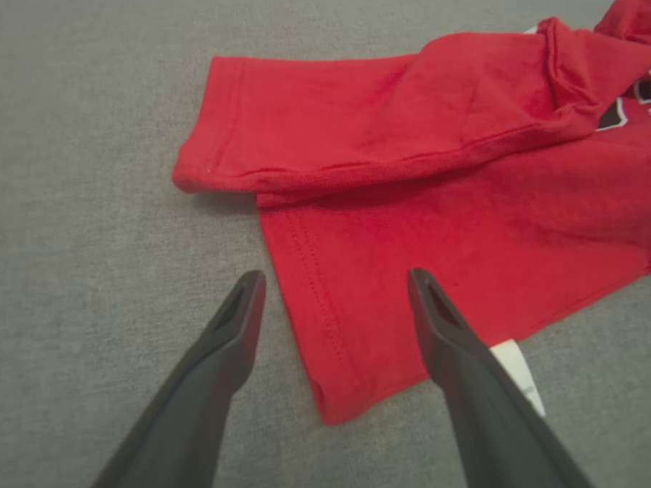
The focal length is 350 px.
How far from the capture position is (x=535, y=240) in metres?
0.16

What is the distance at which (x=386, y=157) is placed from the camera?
0.15 meters

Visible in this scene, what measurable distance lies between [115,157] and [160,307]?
8.2 cm

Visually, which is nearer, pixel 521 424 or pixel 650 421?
pixel 521 424

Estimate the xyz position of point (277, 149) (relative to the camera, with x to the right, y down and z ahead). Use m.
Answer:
(-0.021, -0.042, 0.160)

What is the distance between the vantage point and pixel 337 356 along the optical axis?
0.13 metres

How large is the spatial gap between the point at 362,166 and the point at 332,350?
74 millimetres

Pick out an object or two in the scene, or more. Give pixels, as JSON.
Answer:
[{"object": "white label", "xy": [516, 368]}]

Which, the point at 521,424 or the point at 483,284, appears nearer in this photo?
the point at 521,424

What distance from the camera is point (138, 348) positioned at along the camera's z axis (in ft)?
0.43

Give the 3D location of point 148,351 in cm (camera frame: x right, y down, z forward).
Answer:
(-6.5, 4.0, 13.2)

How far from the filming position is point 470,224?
0.535 ft

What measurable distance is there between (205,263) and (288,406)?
6.6 centimetres

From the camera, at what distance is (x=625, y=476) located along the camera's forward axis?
0.12 meters

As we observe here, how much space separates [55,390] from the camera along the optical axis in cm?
12.3

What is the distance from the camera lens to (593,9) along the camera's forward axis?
339 millimetres

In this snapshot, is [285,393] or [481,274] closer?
[285,393]

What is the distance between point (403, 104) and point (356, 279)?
0.09 meters
